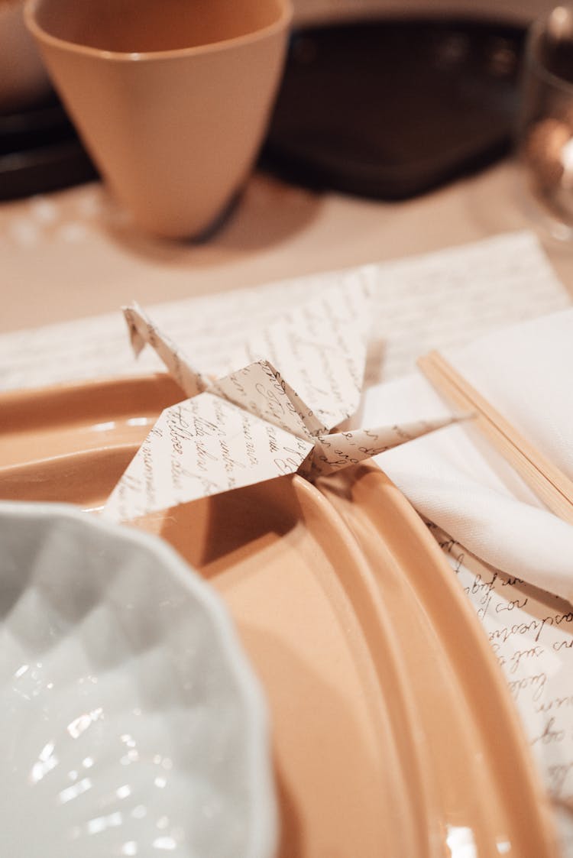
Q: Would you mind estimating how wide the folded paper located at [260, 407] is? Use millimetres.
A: 95 mm.
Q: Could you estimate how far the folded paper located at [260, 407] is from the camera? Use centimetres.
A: 29.5 cm.
